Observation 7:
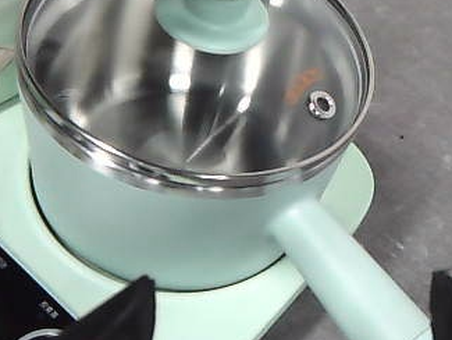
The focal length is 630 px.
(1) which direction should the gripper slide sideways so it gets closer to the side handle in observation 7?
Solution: right
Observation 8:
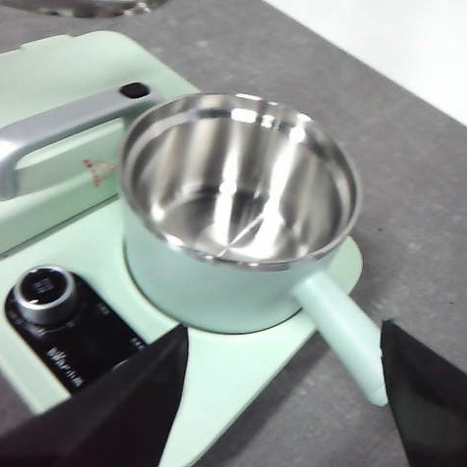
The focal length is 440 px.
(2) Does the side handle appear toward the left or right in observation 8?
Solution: left
